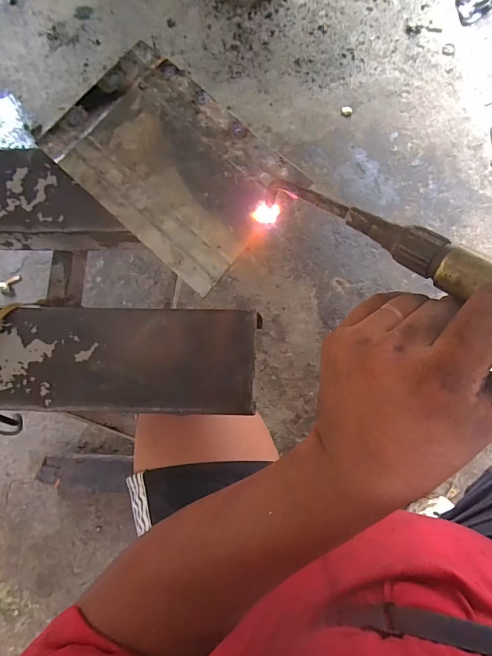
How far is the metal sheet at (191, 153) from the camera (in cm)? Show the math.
Edges: (90, 89), (252, 238)
Real span: about 22.8 cm
Span in the image = sqrt((252 - 90)^2 + (238 - 89)^2) = 220 px
Focal length: about 370 px
Depth = focal length * real span / span in the image = 370 * 22.8 / 220 = 38.3 cm
